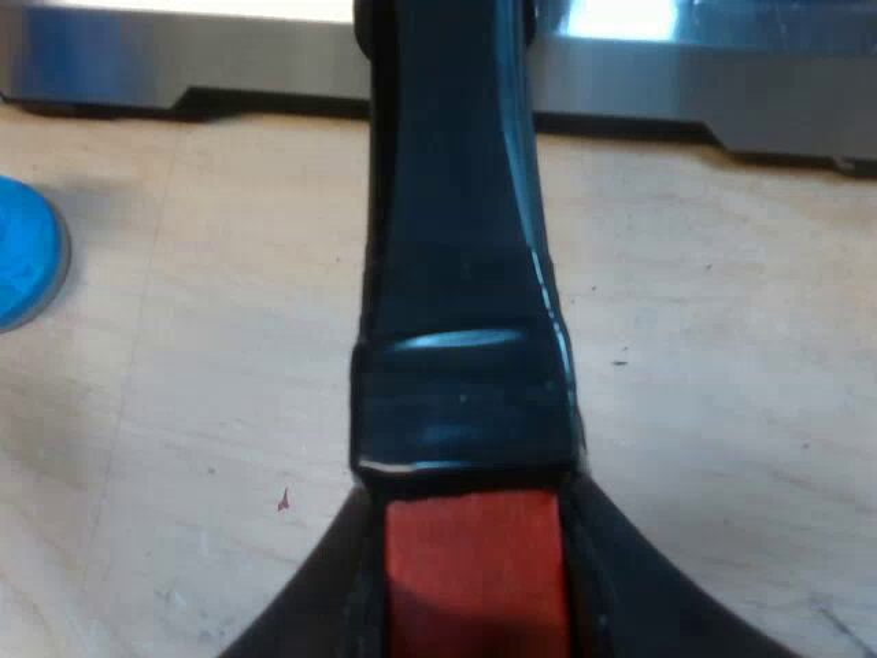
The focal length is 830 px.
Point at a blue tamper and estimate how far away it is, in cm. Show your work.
Location: (21, 266)
Endpoints: (35, 189), (35, 317)
Apparent size = 317 - 189 = 128 px
Physical size: about 4.0 cm
Depth = focal length * physical size / apparent size = 830 * 4.0 / 128 = 25.9 cm
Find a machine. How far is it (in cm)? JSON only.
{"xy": [685, 69], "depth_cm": 22.1}
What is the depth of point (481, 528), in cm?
8.8
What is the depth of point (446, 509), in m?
0.09
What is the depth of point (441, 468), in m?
0.09
